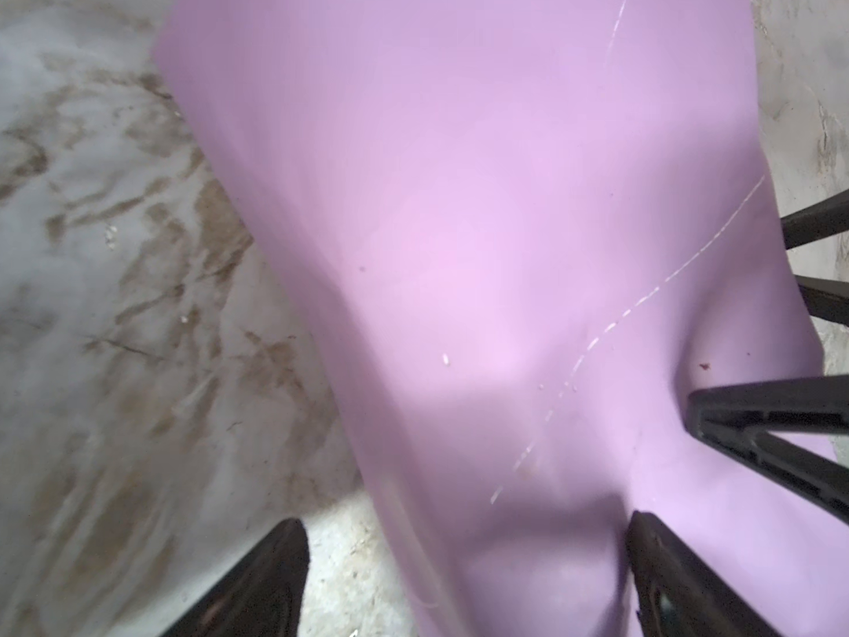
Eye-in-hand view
Let me know the depth of the pink paper at 477,131.
A) 18 cm
B) 28 cm
C) 7 cm
D) 11 cm
C

on the wrist cam picture how far up or down is the pink paper at 477,131 from where the fingers aim
A) up: 8 cm
B) down: 8 cm
A

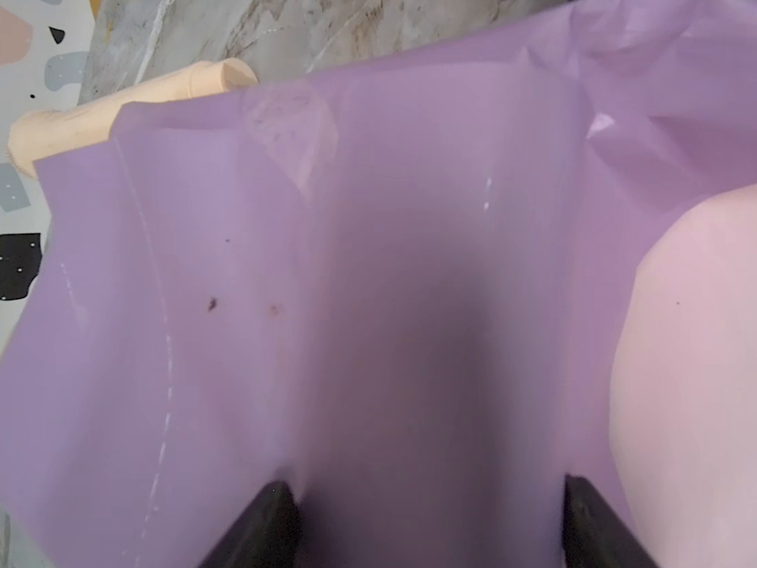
Let me know the depth of the lilac paper at 186,353.
A) 44 cm
B) 5 cm
C) 22 cm
D) 11 cm
D

on the wrist cam picture how far up or down is the lilac paper at 186,353 from where the fingers aim
up: 2 cm

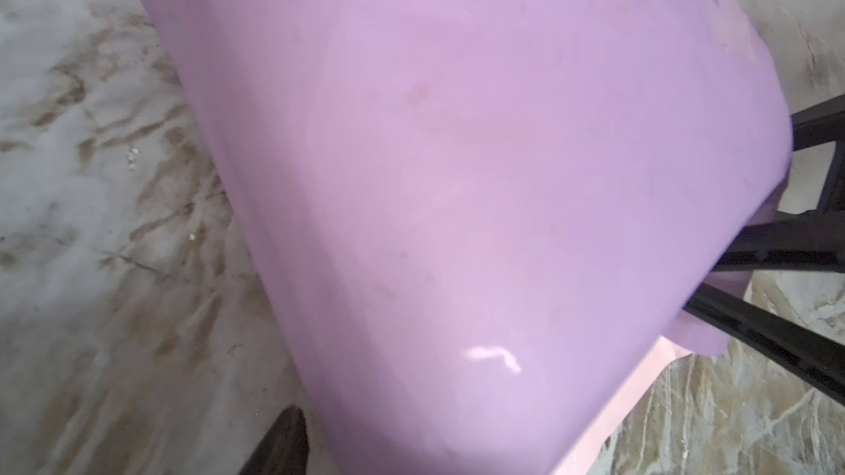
Let me know the depth of the lilac paper-covered bulge at 473,60.
A) 2 cm
B) 3 cm
C) 1 cm
D) 6 cm
D

on the wrist cam picture how far up or down is the lilac paper-covered bulge at 473,60 from where the fingers aim
A) down: 8 cm
B) up: 8 cm
B

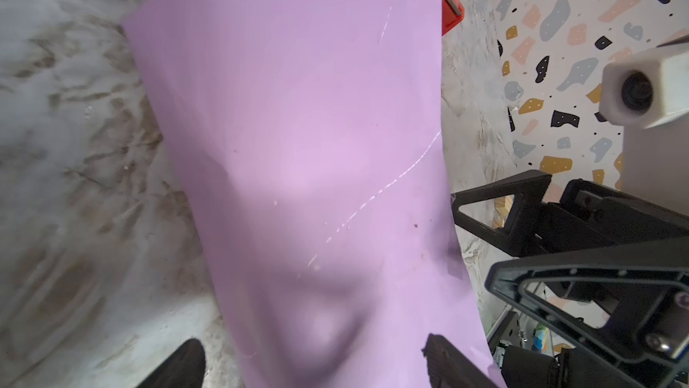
Let me know the depth of the lilac paper-covered bulge at 288,59.
A) 9 cm
B) 5 cm
A

on the wrist cam picture how far up or down is the lilac paper-covered bulge at 288,59 from where the fingers aim
A) up: 9 cm
B) down: 9 cm
A

